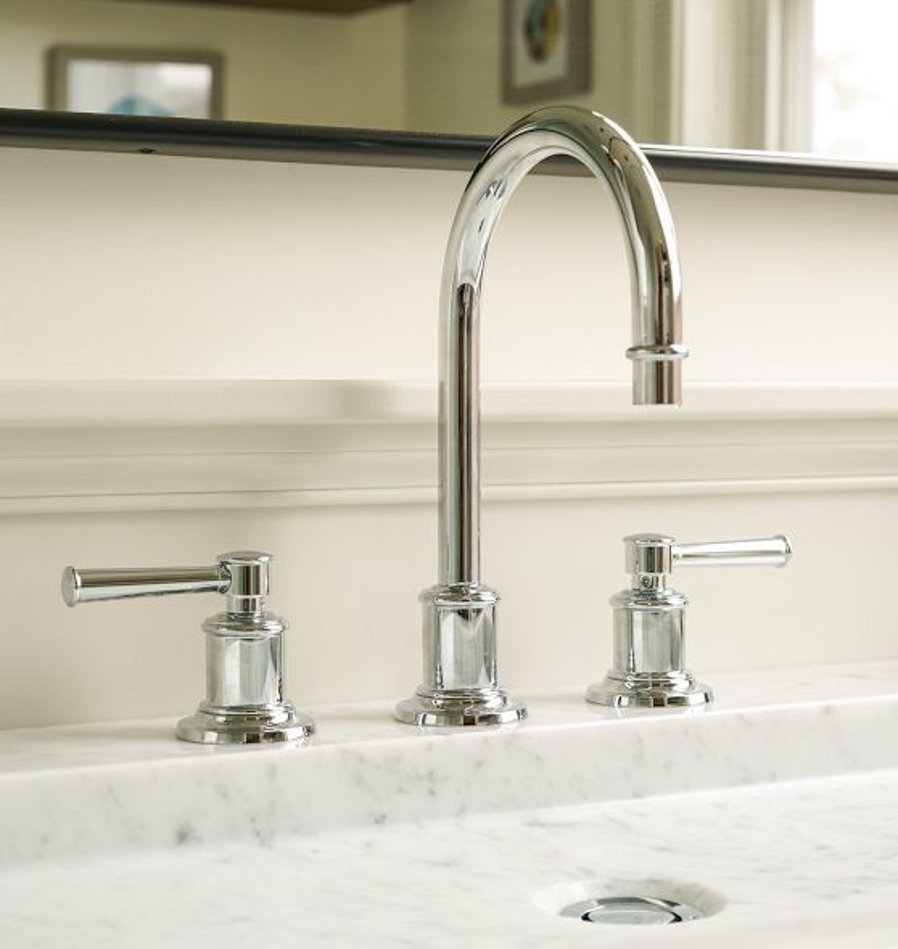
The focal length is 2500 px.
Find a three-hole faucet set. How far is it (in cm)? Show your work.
Position in the image: (462, 576)
Endpoints: (301, 737), (668, 209)
Apparent size = sqrt((668 - 301)^2 + (737 - 209)^2) = 643 px
Physical size: about 26.6 cm
Distance = focal length * physical size / apparent size = 2500 * 26.6 / 643 = 103.4 cm
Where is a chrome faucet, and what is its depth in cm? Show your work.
Position in the image: (459, 386)
Endpoints: (430, 724), (599, 116)
Apparent size = sqrt((599 - 430)^2 + (724 - 116)^2) = 631 px
Physical size: about 26.3 cm
Distance = focal length * physical size / apparent size = 2500 * 26.3 / 631 = 104.2 cm
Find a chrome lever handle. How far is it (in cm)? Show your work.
Position in the image: (227, 644)
Endpoints: (150, 570), (304, 737)
Apparent size = sqrt((304 - 150)^2 + (737 - 570)^2) = 227 px
Physical size: about 9.3 cm
Distance = focal length * physical size / apparent size = 2500 * 9.3 / 227 = 102.4 cm
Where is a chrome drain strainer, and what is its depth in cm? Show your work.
Position in the image: (631, 911)
Endpoints: (562, 909), (704, 914)
Apparent size = sqrt((704 - 562)^2 + (914 - 909)^2) = 142 px
Physical size: about 5.3 cm
Distance = focal length * physical size / apparent size = 2500 * 5.3 / 142 = 93.3 cm
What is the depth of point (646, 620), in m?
1.085
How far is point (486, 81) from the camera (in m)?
1.119
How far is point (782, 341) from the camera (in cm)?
119.5
